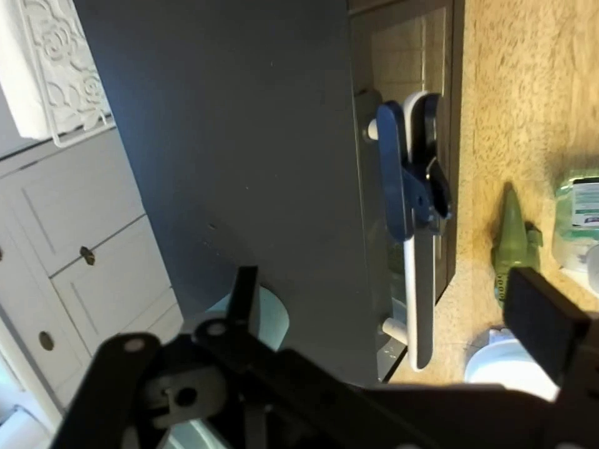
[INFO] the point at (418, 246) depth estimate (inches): 10.8
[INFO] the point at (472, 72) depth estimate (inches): 15.7
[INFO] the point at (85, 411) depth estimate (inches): 3.4
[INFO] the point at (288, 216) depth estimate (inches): 12.4
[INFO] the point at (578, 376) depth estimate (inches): 3.6
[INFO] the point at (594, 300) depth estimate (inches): 17.8
